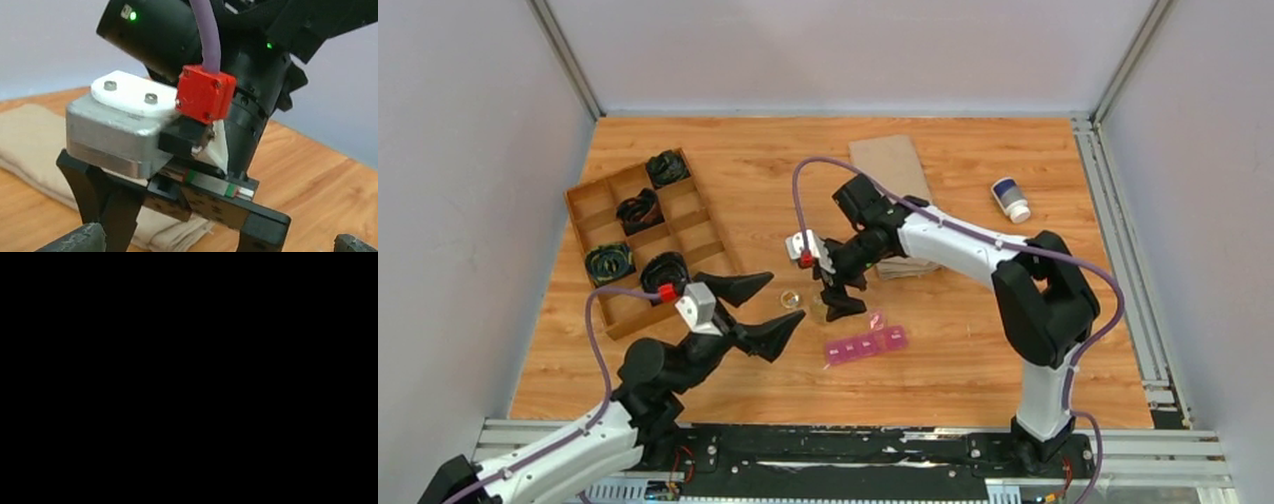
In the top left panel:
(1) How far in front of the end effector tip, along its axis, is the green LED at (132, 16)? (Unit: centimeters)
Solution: 14.3 centimeters
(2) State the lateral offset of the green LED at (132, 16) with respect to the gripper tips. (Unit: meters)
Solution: 0.052 meters left
